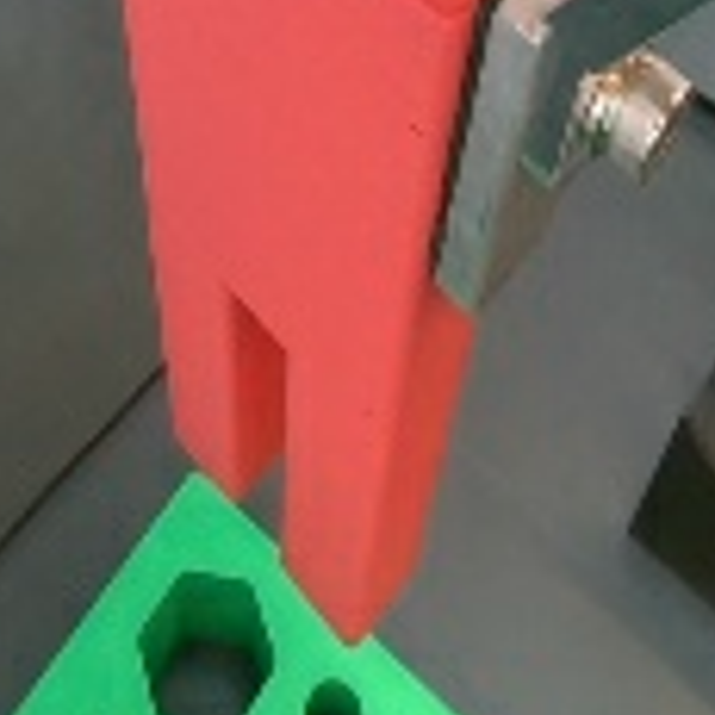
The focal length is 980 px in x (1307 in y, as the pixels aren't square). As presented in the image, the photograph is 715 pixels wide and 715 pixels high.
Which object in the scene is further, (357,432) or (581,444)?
(581,444)

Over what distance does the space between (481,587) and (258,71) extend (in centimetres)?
34.6

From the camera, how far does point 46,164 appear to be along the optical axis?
444 millimetres

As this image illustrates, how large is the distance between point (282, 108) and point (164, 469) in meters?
0.346

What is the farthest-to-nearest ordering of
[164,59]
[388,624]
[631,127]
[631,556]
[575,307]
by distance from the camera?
[575,307], [631,556], [388,624], [164,59], [631,127]

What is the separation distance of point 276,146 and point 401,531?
3.40 inches

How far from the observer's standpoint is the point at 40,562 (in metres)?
0.441

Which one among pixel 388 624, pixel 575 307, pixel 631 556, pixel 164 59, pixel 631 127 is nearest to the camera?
pixel 631 127

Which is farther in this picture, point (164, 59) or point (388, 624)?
point (388, 624)

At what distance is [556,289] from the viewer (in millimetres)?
543

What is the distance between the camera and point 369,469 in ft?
0.589

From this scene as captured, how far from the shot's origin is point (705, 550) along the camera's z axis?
1.485 feet

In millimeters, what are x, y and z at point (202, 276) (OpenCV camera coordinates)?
(-31, -12, 189)

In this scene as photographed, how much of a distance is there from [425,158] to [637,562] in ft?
1.248

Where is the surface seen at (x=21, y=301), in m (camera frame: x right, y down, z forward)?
(-0.156, -0.019, 0.439)

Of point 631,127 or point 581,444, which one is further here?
point 581,444

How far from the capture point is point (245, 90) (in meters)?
0.144

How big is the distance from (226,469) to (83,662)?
0.166 m

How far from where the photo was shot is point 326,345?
168 mm

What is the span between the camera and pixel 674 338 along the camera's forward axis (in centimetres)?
53.6

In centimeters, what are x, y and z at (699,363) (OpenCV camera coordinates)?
(17.6, 0.1, 52.9)

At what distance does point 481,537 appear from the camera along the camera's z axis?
0.471 meters

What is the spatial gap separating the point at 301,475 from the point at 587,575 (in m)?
0.294
